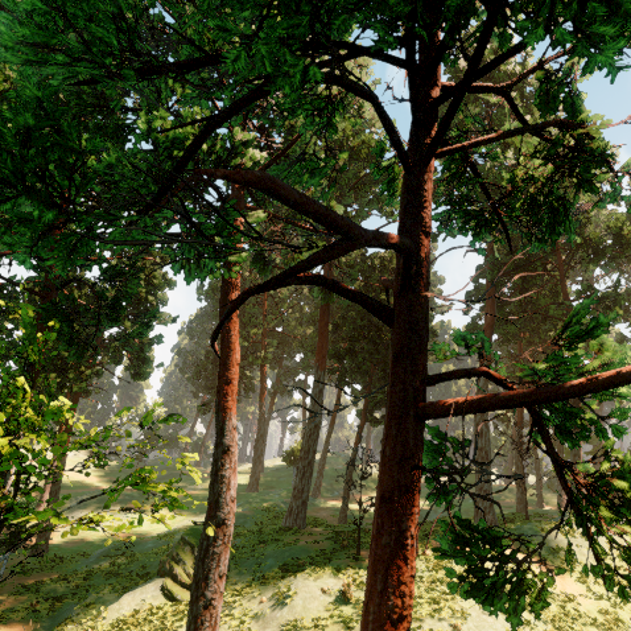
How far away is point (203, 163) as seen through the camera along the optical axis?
44.4 ft

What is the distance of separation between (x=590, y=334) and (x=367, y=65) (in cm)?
2097

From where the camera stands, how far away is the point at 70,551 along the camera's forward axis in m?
32.5

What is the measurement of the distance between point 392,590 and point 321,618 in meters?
15.2

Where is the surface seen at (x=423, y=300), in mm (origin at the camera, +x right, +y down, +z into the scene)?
(1167, -159, 4448)

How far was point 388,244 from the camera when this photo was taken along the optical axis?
3121mm

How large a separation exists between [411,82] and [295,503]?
2736 cm

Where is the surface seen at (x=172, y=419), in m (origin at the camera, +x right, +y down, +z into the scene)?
(-4.58, 3.38, 14.01)

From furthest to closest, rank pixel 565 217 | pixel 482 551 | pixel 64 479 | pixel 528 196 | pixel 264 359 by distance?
pixel 64 479 → pixel 264 359 → pixel 528 196 → pixel 565 217 → pixel 482 551

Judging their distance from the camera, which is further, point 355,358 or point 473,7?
point 355,358

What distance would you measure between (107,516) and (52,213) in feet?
36.7

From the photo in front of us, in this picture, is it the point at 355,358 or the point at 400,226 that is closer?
the point at 400,226

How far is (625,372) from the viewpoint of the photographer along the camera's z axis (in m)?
2.45

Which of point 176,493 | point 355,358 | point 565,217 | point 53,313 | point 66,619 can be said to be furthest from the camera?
point 355,358

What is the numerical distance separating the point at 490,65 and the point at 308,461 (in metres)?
27.2

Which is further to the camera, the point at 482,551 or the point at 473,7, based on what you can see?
the point at 482,551

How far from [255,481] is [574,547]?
35263mm

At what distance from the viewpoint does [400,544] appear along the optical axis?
3.86 m

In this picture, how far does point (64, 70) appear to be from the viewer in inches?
168

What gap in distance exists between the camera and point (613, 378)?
251 cm

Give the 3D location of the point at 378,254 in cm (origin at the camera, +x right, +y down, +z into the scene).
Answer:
(582, -552, 3805)

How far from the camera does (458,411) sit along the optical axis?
3.66 m

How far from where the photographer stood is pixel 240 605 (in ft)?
57.8
